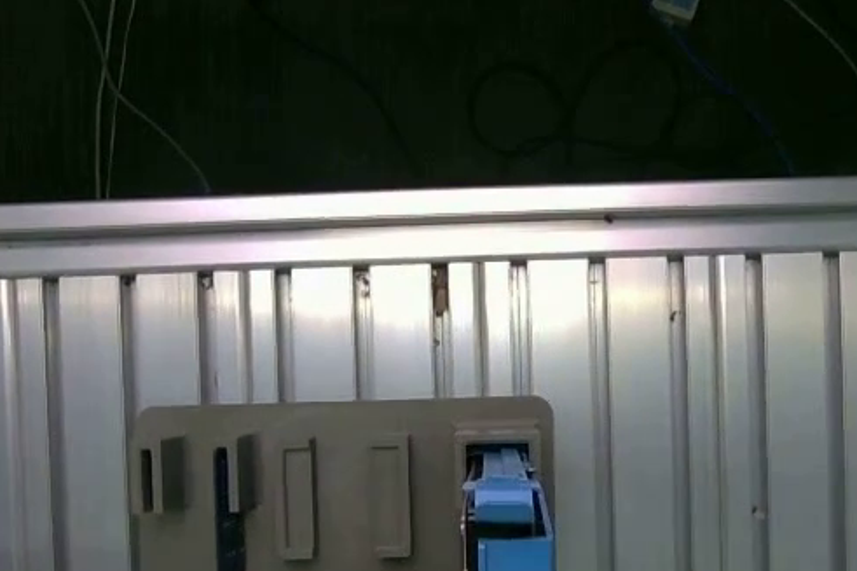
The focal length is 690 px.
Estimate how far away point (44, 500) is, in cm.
35.1
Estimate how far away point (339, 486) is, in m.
0.341
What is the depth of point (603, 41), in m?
1.164
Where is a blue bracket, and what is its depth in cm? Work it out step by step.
Location: (505, 500)
Edge pixels: (476, 546), (553, 537)
Size in pixels = sqrt((553 - 476)**2 + (546 - 537)**2) = 78 px
True size ~ 2.1 cm
Depth = focal length * true size / size in pixels = 690 * 2.1 / 78 = 18.6 cm
